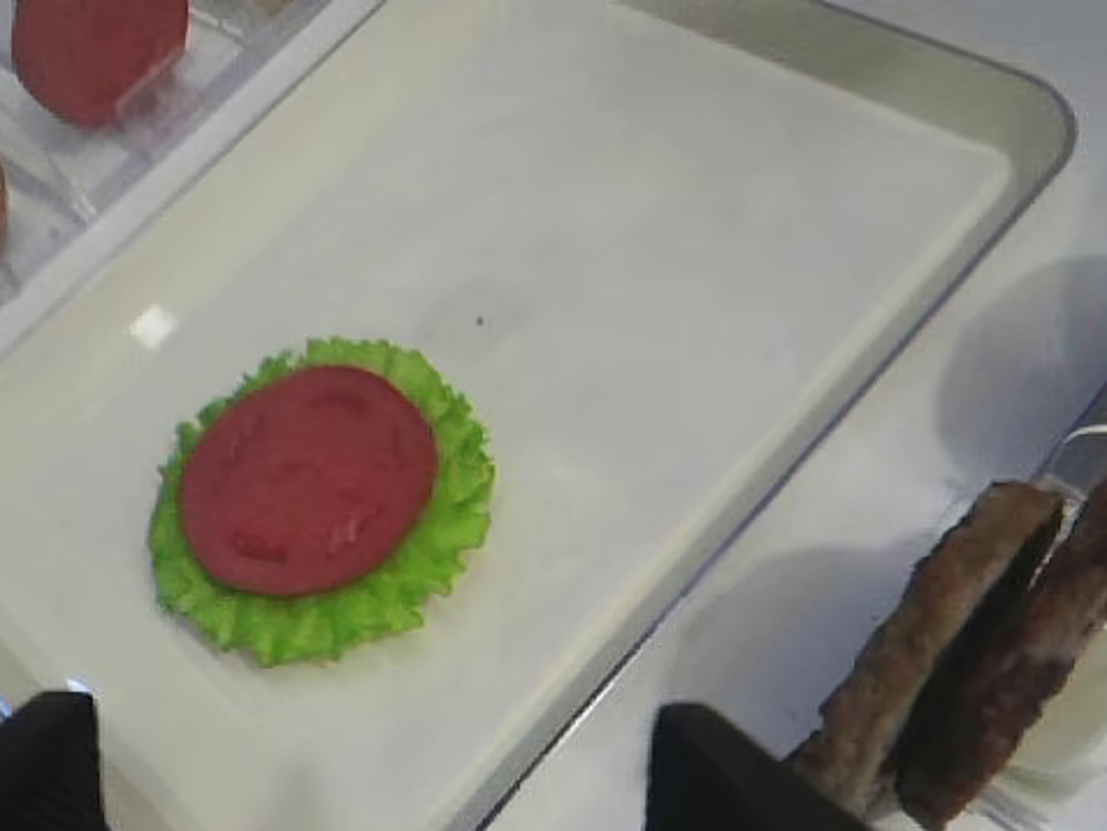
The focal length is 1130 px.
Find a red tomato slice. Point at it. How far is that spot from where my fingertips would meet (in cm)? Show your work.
Where the fingertips would meet: at (385, 754), depth ≈ 12.2 cm
Red tomato slice: at (307, 481), depth ≈ 35.2 cm
Ahead = object depth - fingertip depth = 35.2 - 12.2 = 23.0 cm
Right of the fingertips ≈ -2.5 cm
Down from the fingertips ≈ -3.8 cm
Straight-line distance = √(ahead² + right² + down²) = √(23.0² + (-2.5)² + (-3.8)²) = 23.4 cm
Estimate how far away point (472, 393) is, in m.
0.386
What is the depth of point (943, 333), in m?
0.353
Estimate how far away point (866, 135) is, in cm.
39.2
